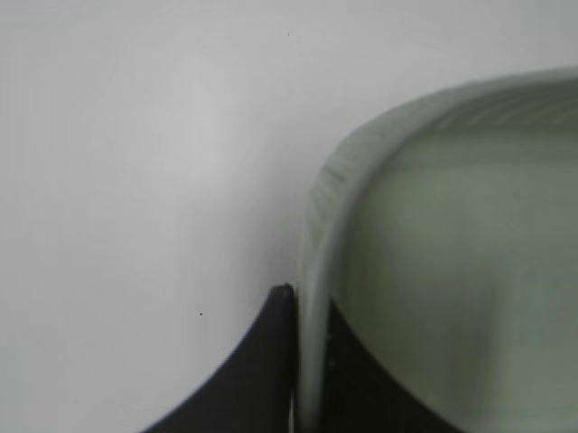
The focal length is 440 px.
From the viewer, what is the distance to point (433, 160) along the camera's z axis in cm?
17.9

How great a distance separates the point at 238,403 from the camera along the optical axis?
0.225ft

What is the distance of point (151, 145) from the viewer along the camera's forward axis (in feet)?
0.916

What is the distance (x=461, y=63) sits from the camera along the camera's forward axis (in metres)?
0.293

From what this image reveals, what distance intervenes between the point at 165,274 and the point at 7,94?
144mm

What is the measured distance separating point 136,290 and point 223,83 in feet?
0.473

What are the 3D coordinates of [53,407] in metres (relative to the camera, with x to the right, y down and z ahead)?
(-0.155, 0.133, 0.291)

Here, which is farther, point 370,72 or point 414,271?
point 370,72

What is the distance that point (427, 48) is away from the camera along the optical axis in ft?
0.952

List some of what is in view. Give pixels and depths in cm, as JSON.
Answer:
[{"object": "basket wall", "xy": [433, 261], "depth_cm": 18.1}]

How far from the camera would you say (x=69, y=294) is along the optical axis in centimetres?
28.4

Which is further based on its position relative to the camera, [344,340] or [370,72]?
[370,72]

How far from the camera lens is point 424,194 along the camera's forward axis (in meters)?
0.179

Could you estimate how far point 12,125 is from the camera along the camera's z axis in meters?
0.270

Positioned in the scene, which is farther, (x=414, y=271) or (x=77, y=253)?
(x=77, y=253)

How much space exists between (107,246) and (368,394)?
0.248m

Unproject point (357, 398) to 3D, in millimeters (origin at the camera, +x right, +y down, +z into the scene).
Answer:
(10, 31, 70)

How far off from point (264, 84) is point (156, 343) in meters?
0.182
